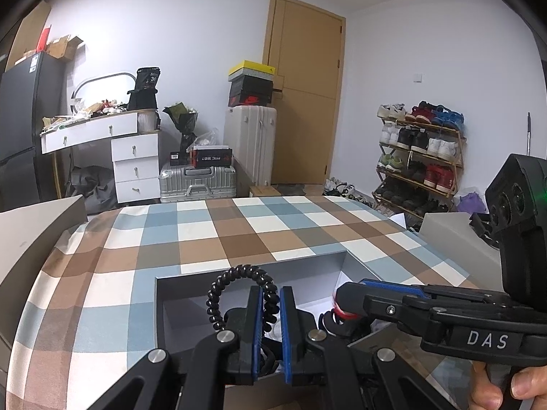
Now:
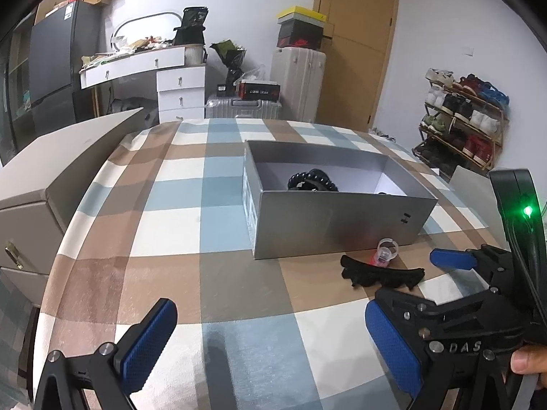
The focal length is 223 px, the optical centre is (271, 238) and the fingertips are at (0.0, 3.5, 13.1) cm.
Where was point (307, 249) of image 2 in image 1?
out of view
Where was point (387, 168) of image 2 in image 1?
[345, 265]
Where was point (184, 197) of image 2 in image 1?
[110, 335]
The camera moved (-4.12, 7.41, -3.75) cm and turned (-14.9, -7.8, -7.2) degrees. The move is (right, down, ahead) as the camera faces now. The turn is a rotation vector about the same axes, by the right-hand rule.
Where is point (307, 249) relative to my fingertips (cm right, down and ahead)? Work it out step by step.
Same point in image 1: out of view, so can't triangulate
Depth by eye ≈ 18.3 cm
Right of the camera = (x - centre x) × depth / focal length = (307 - 271) × 18.3 / 223 = 3.0 cm
Down from the camera = (y - centre y) × depth / focal length = (249 - 238) × 18.3 / 223 = 0.9 cm
Offset = (right, down, depth) - fingertips = (3.0, 0.9, 18.3) - (0.0, 3.5, 13.1) = (3.0, -2.6, 5.2) cm
Would the fingertips close on that exact spot? no
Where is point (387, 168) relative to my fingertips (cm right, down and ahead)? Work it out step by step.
Same point in image 1: (345, 265)
Lens distortion: too large to triangulate
Depth by eye ≈ 24.7 cm
Right of the camera ≈ 14.9 cm
Down from the camera ≈ -9.0 cm
Offset = (right, down, depth) - fingertips = (14.9, -9.0, 24.7) - (0.0, 3.5, 13.1) = (14.9, -12.5, 11.6) cm
Would the fingertips close on that exact spot? no
